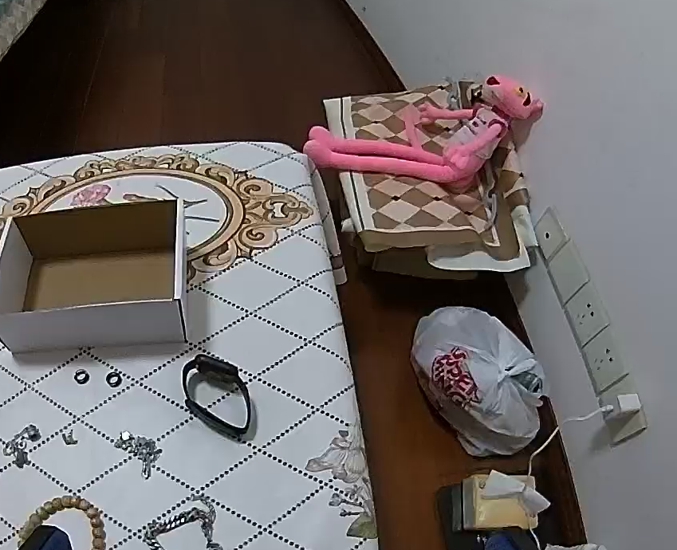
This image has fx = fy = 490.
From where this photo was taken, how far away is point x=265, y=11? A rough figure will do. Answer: ~192 centimetres
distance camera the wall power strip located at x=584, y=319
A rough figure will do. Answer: ~80 centimetres
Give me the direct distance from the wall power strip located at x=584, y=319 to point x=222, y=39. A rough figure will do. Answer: ~157 centimetres
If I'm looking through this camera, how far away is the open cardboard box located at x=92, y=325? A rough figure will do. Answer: ~39 centimetres
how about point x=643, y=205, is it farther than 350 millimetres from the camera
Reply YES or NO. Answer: YES
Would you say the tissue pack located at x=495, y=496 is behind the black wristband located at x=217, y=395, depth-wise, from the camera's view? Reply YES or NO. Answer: YES
